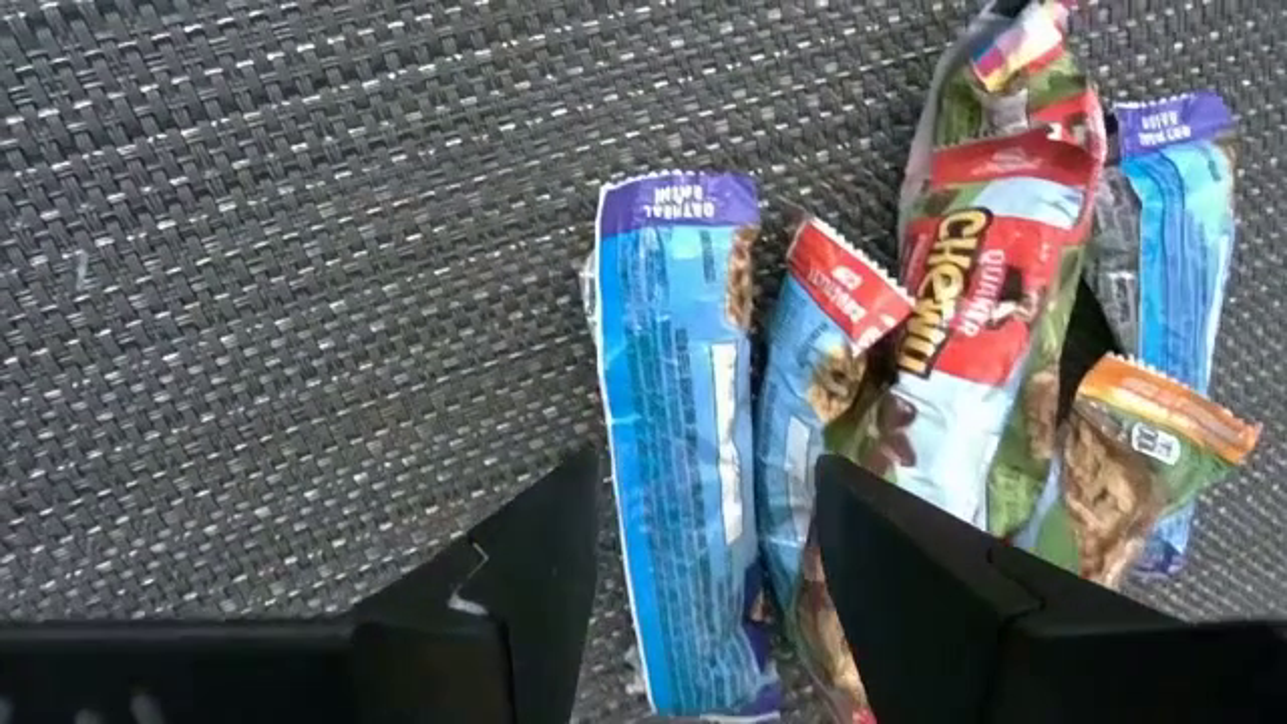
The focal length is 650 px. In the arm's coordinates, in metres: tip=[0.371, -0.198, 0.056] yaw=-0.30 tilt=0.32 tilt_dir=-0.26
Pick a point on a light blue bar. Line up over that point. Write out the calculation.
Light blue bar: at (674, 483)
Going straight down, the gripper lands at: (669, 435)
Error right in the image ≈ 0.001 m
Error up in the image ≈ -0.010 m
Image right, in the arm's axes = (cos(yaw), sin(yaw)) = (cos(-0.30), sin(-0.30)) = (0.955, -0.296)
Image up, in the arm's axes = (-sin(yaw), cos(yaw)) = (0.296, 0.955)
Move = error right × image right + error up × image up = 0.001 × (0.955, -0.296) + (-0.010) × (0.296, 0.955) = (-0.002, -0.010) m
Goal = tip + move = (0.371, -0.198) + (-0.002, -0.010) = (0.369, -0.208) m
Distance to move = √((-0.002)² + (-0.010)²) = 0.010 m
Already lined up (within 0.02 m)? 0.010 < 0.02, so yes
